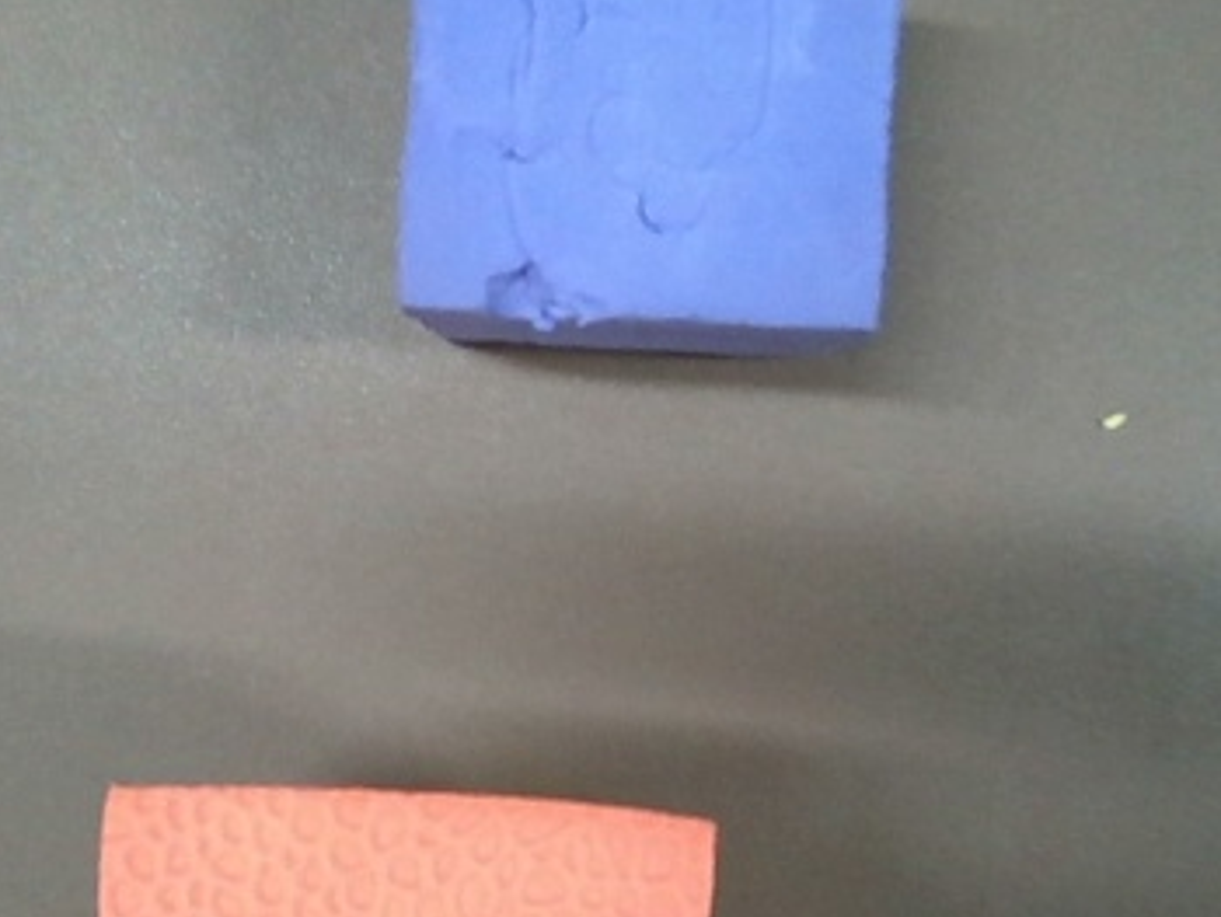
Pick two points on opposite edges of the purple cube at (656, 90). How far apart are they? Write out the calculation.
Real size ≈ 6.0 cm
Opposite edges: (409, 83), (894, 98)
Size in pixels = √((894 - 409)² + (98 - 83)²) = 485 px
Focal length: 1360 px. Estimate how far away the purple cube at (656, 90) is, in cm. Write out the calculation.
Distance = focal length · real size / size in pixels = 1360 · 6.0 / 485 = 16.8 cm
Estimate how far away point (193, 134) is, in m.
0.231
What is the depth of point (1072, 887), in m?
0.234
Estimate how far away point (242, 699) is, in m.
0.242
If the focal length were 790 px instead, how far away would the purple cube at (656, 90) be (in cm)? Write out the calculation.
Distance = focal length · real size / size in pixels = 790 · 6.0 / 485 = 9.8 cm
